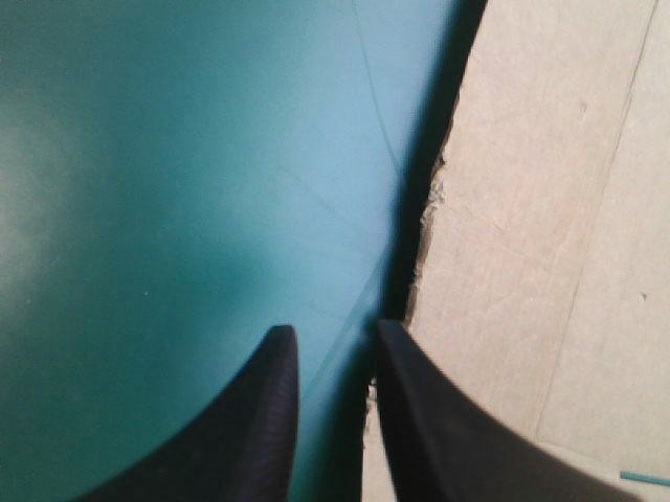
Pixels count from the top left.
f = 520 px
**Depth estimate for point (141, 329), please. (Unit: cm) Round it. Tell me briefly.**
I'd say 19 centimetres.

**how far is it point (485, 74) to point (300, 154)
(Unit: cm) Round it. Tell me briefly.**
That's roughly 9 centimetres.

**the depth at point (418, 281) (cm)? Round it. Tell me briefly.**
It's 22 centimetres away.

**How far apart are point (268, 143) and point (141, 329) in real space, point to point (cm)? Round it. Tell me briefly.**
Roughly 8 centimetres.

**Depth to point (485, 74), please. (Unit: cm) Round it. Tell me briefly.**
23 centimetres.

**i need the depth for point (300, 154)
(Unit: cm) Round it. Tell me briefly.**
It's about 21 centimetres away.

